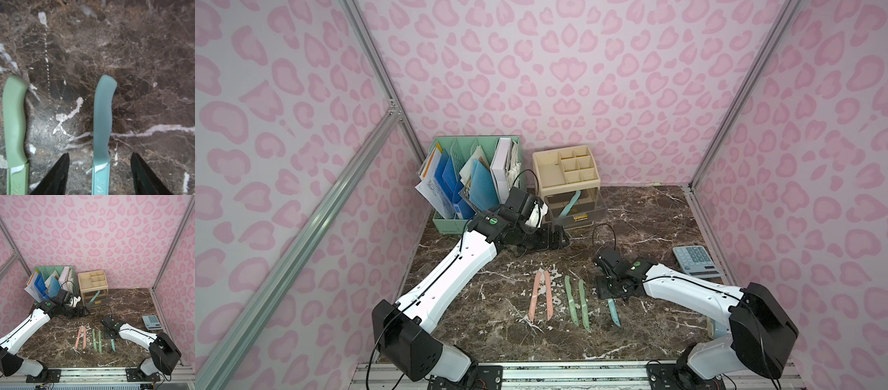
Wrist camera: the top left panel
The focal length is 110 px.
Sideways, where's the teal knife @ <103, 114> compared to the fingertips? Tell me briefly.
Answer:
0.1 inches to the right, approximately.
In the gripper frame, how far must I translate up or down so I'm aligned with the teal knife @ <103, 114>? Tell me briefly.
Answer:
Estimate: 1.0 inches up.
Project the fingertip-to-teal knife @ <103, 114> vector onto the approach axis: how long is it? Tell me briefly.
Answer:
Still 1.1 inches.
